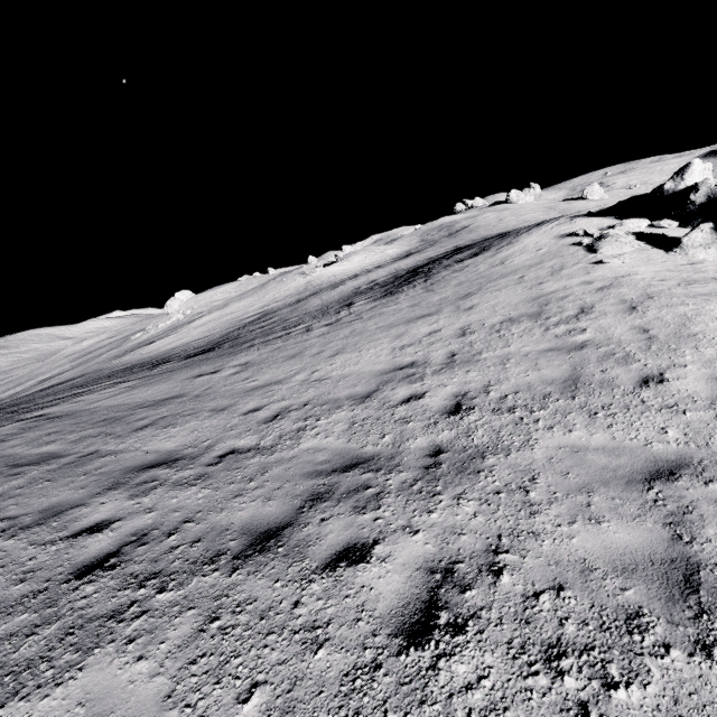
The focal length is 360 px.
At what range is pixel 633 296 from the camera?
31.5ft

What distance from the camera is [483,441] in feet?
18.7

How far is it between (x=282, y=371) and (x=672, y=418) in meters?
9.70

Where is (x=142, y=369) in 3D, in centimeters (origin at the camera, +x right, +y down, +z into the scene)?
(-1407, 69, 2339)

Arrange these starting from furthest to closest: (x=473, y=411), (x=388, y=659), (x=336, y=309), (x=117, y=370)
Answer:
1. (x=117, y=370)
2. (x=336, y=309)
3. (x=473, y=411)
4. (x=388, y=659)

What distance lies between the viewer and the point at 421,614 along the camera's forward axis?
3156mm

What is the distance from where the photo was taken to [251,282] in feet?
195

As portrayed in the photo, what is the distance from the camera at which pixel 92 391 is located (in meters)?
18.4

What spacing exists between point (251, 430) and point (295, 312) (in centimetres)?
2183

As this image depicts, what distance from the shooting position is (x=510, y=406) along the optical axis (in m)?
6.48

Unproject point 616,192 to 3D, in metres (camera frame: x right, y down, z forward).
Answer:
(43.08, -27.76, 59.81)

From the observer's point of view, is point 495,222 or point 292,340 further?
point 495,222

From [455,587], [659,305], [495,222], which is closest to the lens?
[455,587]

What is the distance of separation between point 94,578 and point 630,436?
723cm

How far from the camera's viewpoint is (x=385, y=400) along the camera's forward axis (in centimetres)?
777

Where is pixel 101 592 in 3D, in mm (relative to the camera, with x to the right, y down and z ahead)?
(-2902, 2637, 4047)

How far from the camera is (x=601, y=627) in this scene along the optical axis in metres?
2.83

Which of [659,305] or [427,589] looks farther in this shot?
[659,305]

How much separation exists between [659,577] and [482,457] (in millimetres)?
2363

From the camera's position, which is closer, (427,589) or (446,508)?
(427,589)

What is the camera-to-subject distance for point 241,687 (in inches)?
111

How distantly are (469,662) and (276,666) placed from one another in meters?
1.55

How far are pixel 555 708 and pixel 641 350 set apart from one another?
689cm
